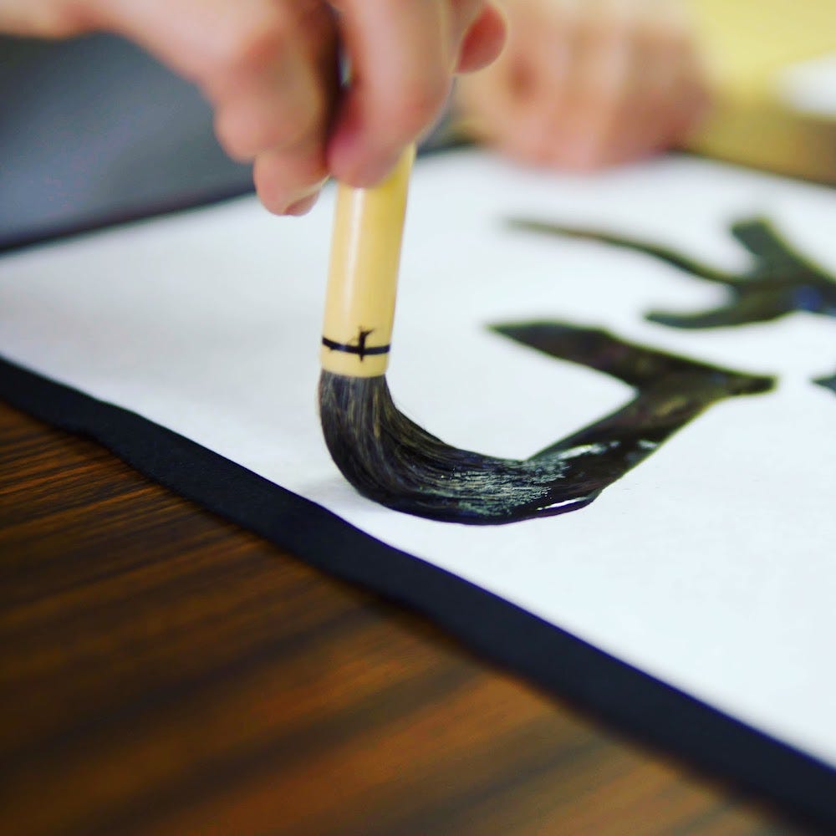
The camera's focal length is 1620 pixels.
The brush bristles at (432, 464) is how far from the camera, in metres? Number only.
0.301
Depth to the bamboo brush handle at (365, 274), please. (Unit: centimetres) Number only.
27.8
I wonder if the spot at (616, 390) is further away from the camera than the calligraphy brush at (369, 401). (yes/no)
yes
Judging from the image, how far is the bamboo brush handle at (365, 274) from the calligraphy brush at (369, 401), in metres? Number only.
0.023
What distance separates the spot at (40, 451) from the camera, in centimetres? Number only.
30.6
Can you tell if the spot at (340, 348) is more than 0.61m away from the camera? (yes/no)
no
